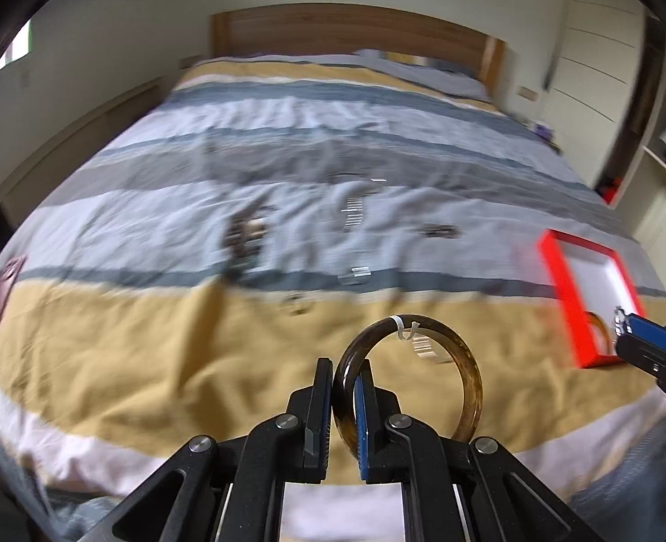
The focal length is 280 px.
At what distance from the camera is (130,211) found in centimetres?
34.3

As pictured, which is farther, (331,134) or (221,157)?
(331,134)

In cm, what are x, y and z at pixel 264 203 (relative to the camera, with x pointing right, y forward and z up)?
(-9.1, 35.6, 9.1)

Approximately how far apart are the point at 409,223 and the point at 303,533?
0.34 metres

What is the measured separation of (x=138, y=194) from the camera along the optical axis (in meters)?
0.38

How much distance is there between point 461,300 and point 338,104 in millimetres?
746

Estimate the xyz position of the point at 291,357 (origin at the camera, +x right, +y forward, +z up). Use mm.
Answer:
(-34, 215, -69)

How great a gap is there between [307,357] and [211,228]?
19.6cm

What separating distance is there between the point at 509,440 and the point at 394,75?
1541 mm

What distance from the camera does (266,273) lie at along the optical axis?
27.6 centimetres

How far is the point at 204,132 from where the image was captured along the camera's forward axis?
21.42 inches

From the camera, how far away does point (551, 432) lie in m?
0.17

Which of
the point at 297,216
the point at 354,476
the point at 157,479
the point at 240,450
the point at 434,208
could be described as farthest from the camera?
the point at 434,208

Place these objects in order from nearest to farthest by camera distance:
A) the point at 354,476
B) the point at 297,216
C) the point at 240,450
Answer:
the point at 240,450, the point at 354,476, the point at 297,216

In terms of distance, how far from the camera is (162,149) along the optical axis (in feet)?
1.63

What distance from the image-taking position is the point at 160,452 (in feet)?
0.50

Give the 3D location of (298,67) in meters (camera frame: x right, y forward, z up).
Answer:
(-0.178, 1.096, 1.000)

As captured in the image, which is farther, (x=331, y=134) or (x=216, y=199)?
(x=331, y=134)

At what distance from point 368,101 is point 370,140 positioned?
41.8cm

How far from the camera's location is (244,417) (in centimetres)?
17.9

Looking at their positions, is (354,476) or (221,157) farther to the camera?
(221,157)

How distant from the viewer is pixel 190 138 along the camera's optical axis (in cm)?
53.6

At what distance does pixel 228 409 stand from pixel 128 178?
0.48 meters
